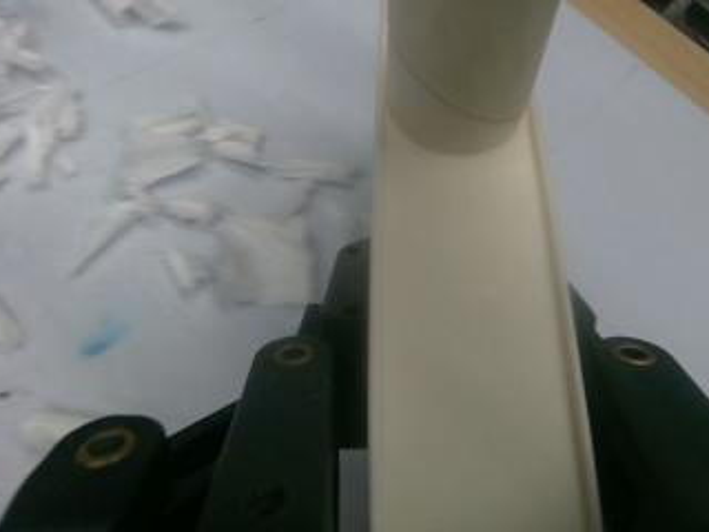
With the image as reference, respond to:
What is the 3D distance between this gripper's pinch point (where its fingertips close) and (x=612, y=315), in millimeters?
90

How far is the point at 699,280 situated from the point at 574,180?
63 millimetres

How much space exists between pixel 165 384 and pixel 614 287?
0.15m

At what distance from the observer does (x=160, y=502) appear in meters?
0.06

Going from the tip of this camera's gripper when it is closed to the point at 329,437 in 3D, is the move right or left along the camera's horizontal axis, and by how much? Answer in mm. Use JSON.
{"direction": "left", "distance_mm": 22}

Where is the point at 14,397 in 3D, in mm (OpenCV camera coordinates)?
(-80, 31, 121)

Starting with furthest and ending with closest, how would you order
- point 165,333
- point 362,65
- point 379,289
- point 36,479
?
point 362,65 > point 165,333 > point 379,289 > point 36,479

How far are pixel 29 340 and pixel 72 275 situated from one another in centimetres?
1.9

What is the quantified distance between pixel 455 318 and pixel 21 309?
11.4 cm

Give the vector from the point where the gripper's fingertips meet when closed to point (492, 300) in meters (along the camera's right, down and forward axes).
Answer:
(0.004, -0.003, -0.034)

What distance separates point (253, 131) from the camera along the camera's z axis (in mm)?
169

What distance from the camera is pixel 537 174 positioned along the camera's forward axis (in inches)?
3.48

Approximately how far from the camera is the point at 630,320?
164mm

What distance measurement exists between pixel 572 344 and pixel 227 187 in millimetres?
119

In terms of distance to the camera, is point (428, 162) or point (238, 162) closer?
point (428, 162)

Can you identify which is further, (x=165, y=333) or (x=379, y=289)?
(x=165, y=333)

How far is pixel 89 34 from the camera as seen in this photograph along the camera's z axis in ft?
0.57

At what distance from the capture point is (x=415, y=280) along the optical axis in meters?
0.08

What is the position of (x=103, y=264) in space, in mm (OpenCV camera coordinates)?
(-69, 0, 139)

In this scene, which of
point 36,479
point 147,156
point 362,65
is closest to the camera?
point 36,479

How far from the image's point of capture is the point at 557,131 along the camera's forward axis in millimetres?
200

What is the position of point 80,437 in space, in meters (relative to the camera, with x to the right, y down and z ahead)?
(-0.035, 0.022, 0.065)

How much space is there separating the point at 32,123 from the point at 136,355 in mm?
82

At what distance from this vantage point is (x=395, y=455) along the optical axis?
0.220 ft

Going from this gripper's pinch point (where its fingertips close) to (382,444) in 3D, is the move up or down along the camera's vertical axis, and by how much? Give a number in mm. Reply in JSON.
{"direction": "down", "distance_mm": 17}

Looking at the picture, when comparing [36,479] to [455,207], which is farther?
[455,207]

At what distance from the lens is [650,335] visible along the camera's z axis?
0.16 m
